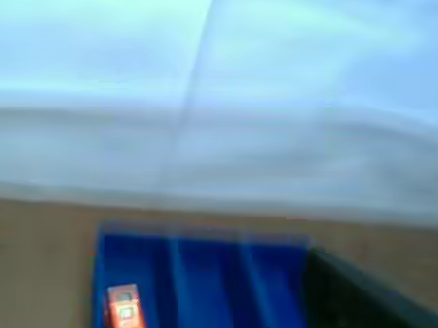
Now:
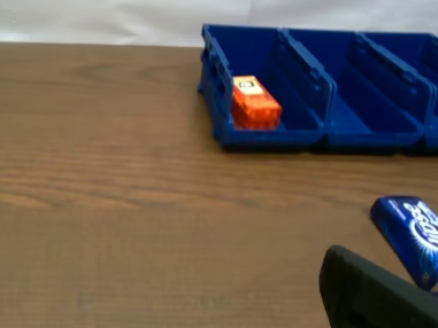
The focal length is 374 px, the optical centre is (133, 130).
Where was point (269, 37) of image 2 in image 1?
[159, 244]
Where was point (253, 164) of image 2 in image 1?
out of view
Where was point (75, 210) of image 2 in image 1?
out of view
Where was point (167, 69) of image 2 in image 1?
[67, 241]
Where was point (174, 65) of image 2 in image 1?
[76, 235]
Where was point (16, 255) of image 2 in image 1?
out of view
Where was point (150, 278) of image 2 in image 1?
out of view
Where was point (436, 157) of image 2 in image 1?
out of view
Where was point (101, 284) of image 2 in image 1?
out of view
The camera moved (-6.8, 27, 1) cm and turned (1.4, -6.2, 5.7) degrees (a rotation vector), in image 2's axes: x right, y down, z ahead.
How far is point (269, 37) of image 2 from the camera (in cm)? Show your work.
Same point in image 1: (159, 244)
Lens distortion: small
Without the rotation = (159, 244) rotated by (-1.4, 6.2, -5.7) degrees = (212, 251)
Shift in y = 251 - 37 = 214 px
Pixels from centre = 251 - 130 = 121 px
Depth = (focal length · move down - pixels from centre · move ahead) / shift = (374 · 27 - 121 · 1) / 214 = (10098 - 121) / 214 = 9977 / 214 = 46.6 cm
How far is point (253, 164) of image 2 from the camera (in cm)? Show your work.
Same point in image 1: out of view, so can't triangulate
Estimated depth ≈ 37.1 cm
